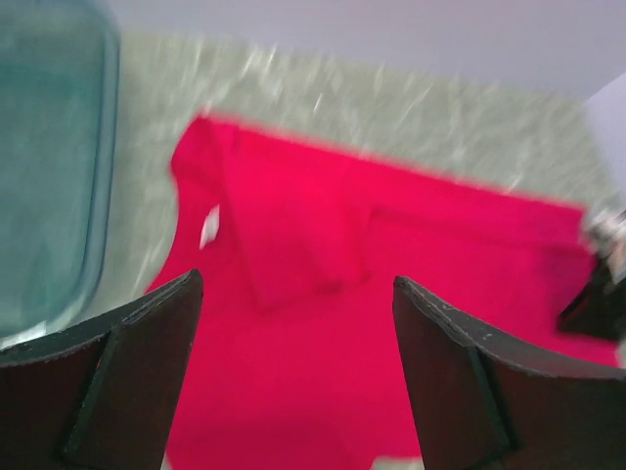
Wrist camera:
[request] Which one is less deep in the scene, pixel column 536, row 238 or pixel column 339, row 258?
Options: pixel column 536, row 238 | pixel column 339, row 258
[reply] pixel column 339, row 258
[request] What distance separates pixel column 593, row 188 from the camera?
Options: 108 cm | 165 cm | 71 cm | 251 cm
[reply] 71 cm
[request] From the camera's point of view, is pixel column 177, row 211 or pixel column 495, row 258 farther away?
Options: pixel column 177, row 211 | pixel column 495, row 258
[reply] pixel column 495, row 258
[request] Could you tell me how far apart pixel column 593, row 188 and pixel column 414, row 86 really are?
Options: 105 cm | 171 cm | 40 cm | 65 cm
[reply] 40 cm
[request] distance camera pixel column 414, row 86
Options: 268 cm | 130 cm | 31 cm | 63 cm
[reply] 63 cm
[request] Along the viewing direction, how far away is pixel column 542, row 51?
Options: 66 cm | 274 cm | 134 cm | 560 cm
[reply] 66 cm
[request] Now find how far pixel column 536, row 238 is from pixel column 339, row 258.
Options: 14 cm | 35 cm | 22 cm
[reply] 35 cm
